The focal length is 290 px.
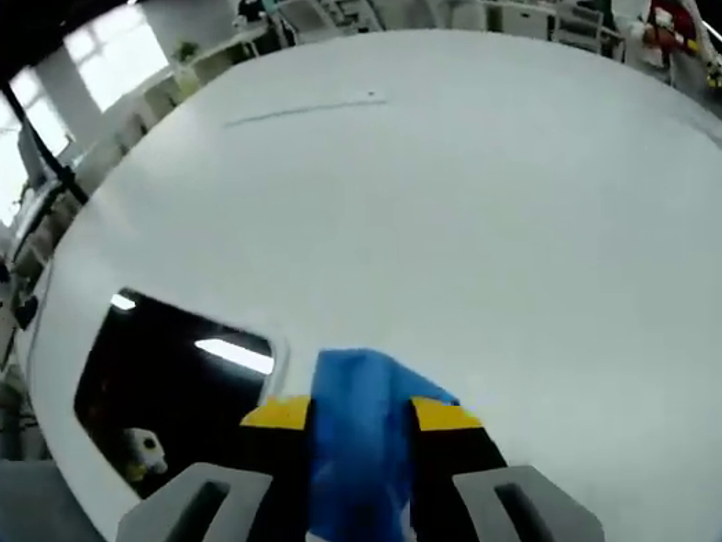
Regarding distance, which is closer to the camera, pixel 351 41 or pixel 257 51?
pixel 351 41

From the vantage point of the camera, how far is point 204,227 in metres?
0.26

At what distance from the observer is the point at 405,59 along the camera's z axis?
454 mm

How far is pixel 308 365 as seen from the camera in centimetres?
16.6

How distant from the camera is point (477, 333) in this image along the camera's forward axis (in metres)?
0.16

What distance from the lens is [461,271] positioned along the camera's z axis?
0.18 m

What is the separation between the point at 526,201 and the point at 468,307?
0.361 ft

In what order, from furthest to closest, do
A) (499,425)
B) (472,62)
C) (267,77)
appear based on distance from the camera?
(267,77)
(472,62)
(499,425)

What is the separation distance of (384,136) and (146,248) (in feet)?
0.99

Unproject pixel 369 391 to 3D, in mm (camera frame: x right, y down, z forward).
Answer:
(4, 48, 109)

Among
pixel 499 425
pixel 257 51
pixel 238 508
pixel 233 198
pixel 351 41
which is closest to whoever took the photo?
pixel 238 508

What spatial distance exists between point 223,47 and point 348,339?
4133mm

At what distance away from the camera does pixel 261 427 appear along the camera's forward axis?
0.255 feet

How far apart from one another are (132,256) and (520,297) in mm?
395

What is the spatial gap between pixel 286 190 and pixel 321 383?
0.658 ft

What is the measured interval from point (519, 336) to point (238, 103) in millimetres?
621

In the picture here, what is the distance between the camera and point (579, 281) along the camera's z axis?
15.7 centimetres

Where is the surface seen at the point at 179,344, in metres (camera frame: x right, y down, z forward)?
(-0.137, 0.056, 0.184)

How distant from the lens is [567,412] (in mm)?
117

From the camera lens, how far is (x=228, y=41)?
2.56m

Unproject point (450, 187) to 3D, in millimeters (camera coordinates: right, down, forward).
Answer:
(74, -69, 226)

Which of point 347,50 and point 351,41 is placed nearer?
point 347,50

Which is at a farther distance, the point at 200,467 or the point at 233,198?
the point at 233,198
